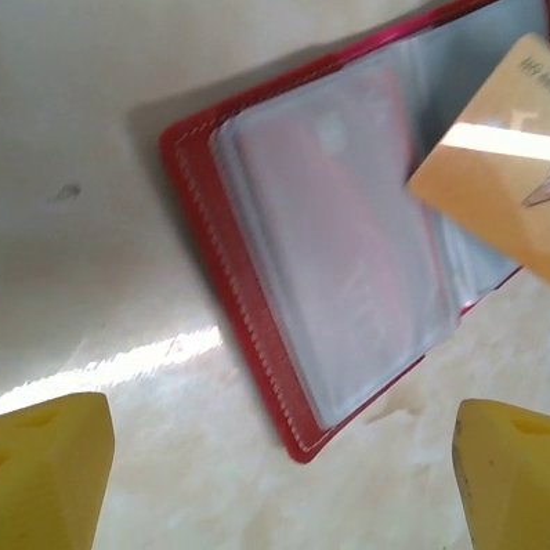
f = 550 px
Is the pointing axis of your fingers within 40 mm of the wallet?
yep
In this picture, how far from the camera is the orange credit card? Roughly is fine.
About 158 mm from the camera.
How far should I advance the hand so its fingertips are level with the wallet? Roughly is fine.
Estimated 63 mm.
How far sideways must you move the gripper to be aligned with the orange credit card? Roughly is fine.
About 73 mm right, I think.
